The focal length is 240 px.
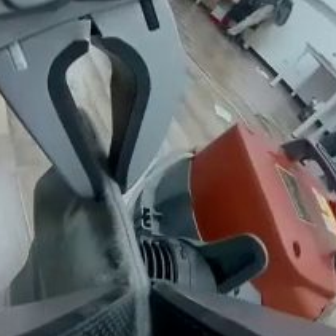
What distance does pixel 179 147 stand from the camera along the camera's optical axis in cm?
97.8

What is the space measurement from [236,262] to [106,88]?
0.915m

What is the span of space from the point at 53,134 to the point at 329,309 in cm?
26.7

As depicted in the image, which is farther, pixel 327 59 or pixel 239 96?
pixel 327 59

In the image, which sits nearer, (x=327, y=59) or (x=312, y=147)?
(x=312, y=147)

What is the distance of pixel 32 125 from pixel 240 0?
15.571 ft

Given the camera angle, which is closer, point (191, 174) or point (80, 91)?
point (191, 174)

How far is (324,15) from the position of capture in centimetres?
312.7

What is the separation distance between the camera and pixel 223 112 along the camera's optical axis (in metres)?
1.514

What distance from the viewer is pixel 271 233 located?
161 millimetres

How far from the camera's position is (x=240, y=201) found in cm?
18.4

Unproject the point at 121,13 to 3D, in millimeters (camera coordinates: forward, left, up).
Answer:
(99, 20, 72)

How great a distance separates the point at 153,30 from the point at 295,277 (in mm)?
182

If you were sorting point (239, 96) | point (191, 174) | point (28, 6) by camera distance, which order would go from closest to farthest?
point (28, 6), point (191, 174), point (239, 96)

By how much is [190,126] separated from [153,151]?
102.5 centimetres

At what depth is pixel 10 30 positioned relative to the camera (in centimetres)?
8.2

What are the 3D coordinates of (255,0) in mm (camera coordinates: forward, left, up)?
(3481, -1503, 2782)

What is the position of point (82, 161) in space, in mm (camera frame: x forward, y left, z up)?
(128, 48, 4)

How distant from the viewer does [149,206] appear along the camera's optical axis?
25.5cm

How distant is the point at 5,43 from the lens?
0.084 meters

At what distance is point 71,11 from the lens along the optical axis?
8.9cm

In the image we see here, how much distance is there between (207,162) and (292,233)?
0.328 feet

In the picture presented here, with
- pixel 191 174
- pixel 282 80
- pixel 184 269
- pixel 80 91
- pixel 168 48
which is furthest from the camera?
pixel 282 80
